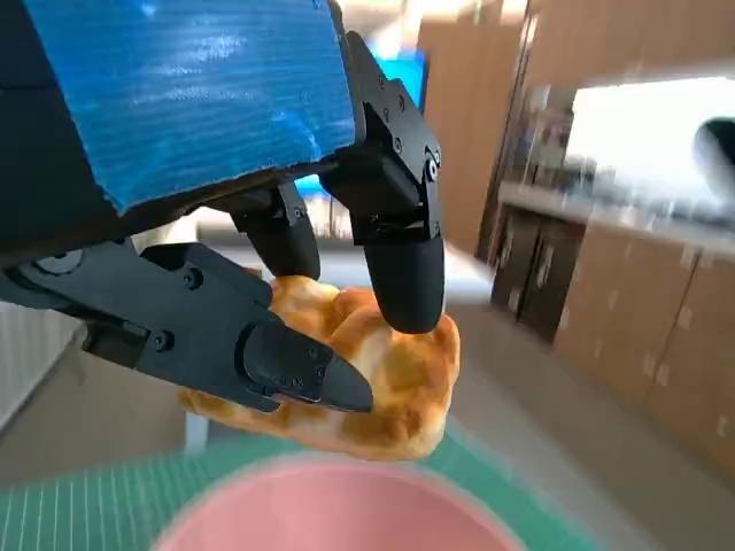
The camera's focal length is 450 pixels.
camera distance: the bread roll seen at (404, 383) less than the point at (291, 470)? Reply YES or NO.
YES

